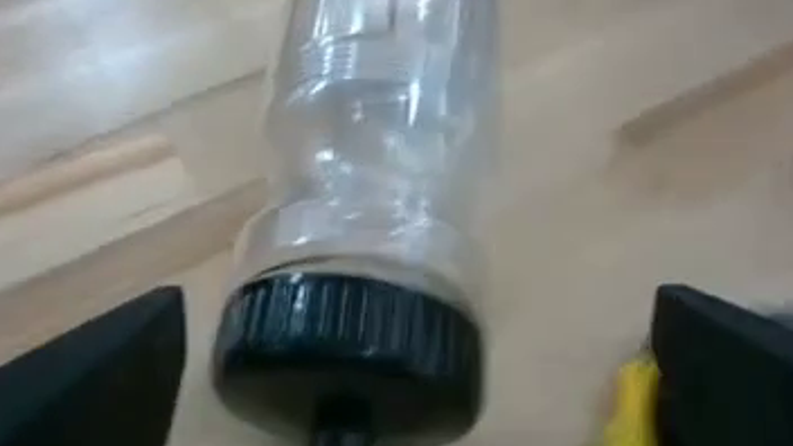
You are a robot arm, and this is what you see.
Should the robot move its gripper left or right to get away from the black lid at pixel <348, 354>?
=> Right.
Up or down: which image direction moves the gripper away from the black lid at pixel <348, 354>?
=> Up.
